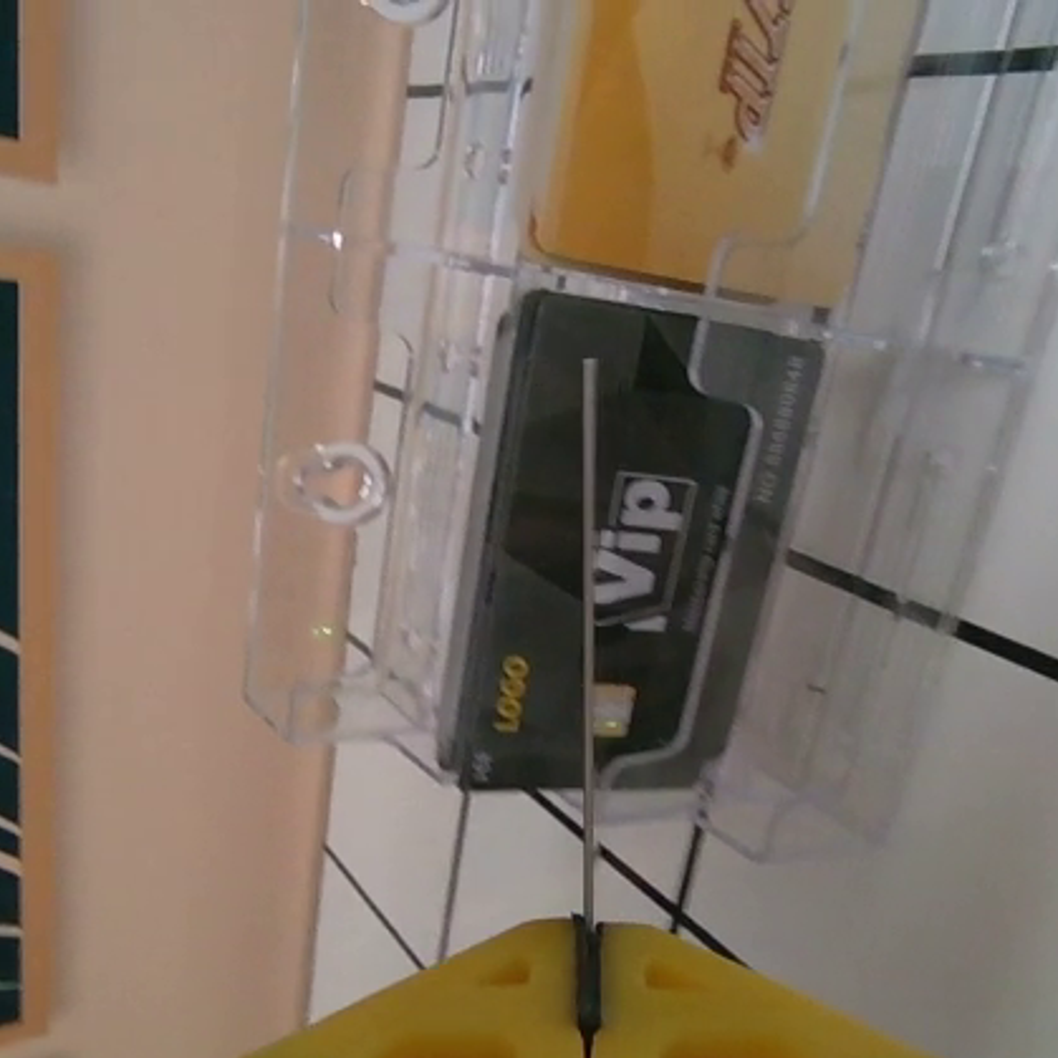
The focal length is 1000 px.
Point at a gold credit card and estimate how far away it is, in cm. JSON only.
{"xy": [700, 127], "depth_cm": 15.7}
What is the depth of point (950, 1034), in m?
0.20
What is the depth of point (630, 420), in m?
0.17
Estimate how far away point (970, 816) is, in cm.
19.0
